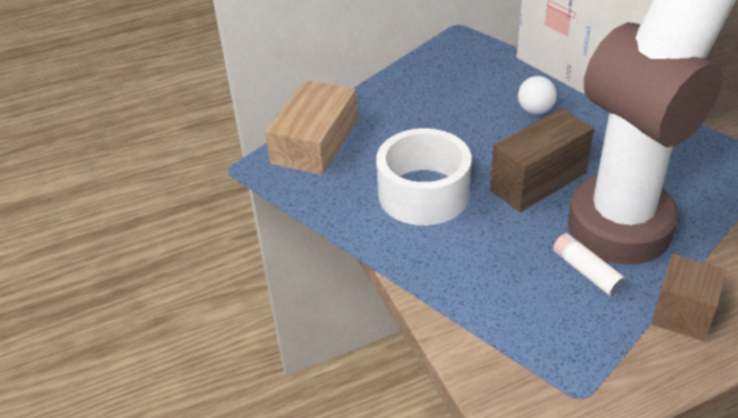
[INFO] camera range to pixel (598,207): 76cm.
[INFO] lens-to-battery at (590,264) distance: 73cm.
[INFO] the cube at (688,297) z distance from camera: 67cm.
